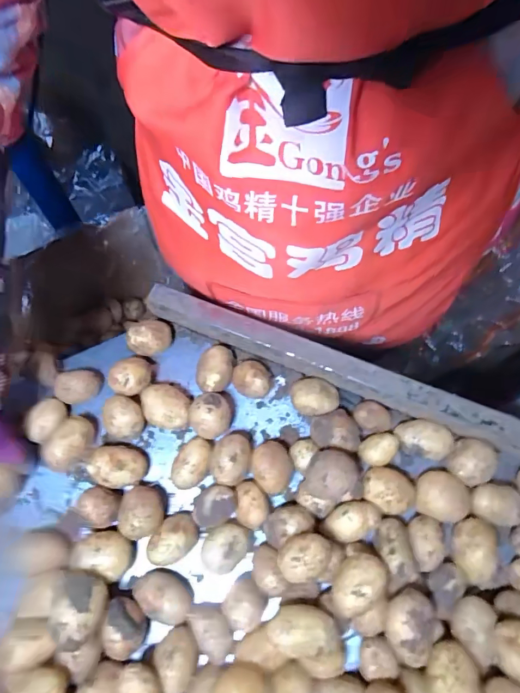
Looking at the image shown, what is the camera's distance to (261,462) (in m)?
0.446

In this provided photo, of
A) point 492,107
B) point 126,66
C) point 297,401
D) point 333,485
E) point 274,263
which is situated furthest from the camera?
point 297,401

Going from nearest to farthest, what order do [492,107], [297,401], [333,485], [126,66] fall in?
[492,107] < [126,66] < [333,485] < [297,401]

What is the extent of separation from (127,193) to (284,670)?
117.1 cm

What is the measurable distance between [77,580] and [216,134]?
1.305 feet

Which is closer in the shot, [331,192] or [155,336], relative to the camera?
[331,192]

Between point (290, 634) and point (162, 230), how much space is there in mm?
415

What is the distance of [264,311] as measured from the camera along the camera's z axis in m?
0.532

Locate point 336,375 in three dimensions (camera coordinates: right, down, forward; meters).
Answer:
(0.084, 0.032, 0.477)

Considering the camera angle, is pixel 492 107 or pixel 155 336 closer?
pixel 492 107

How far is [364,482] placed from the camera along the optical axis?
0.453 meters

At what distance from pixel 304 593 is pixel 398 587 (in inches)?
3.50

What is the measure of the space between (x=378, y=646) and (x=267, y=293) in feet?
1.146

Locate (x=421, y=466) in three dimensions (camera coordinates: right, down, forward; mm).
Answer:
(178, 133, 477)

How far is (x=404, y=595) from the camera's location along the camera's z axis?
380 millimetres

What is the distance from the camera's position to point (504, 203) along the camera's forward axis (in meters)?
0.427

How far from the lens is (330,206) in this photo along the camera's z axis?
292 mm

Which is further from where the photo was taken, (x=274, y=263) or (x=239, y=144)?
(x=274, y=263)

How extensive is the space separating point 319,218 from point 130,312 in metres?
0.641

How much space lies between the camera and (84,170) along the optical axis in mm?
1276

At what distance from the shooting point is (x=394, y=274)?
1.481ft

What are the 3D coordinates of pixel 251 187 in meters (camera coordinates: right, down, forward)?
(-0.006, -0.110, 0.299)

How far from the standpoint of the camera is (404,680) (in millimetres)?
384
